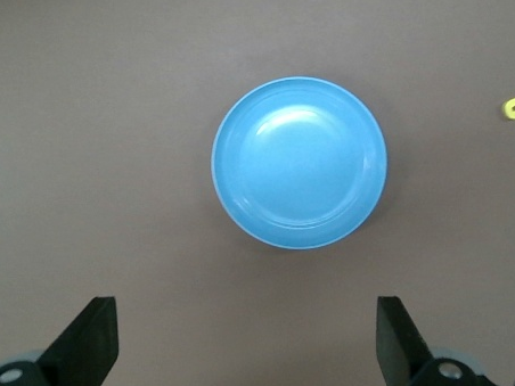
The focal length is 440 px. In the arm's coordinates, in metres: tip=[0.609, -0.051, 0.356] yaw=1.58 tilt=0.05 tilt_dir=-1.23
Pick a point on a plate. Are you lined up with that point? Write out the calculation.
Plate: at (299, 154)
Where the gripper would land: (281, 160)
Offset right in the picture ≈ 0.022 m
Offset up in the picture ≈ 0.007 m
Picture right, in the arm's axes = (cos(yaw), sin(yaw)) = (cos(1.58), sin(1.58)) = (-0.009, 1.000)
Picture up, in the arm's axes = (-sin(yaw), cos(yaw)) = (-1.000, -0.009)
Move = offset right × picture right + offset up × picture up = 0.022 × (-0.009, 1.000) + 0.007 × (-1.000, -0.009) = (-0.007, 0.022) m
Goal = tip + move = (0.609, -0.051) + (-0.007, 0.022) = (0.602, -0.029) m
Length of the move = √((-0.007)² + 0.022²) = 0.023 m
Lined up (within 0.02 m)? 0.023 ≥ 0.02, so no
